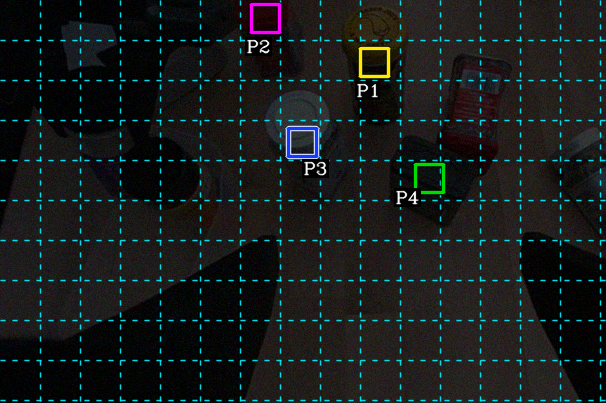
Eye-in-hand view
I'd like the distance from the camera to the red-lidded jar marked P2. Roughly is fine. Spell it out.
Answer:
thirty-four centimetres
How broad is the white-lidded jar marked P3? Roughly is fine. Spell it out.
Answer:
five centimetres
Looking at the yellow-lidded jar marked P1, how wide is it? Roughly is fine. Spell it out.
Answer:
four centimetres
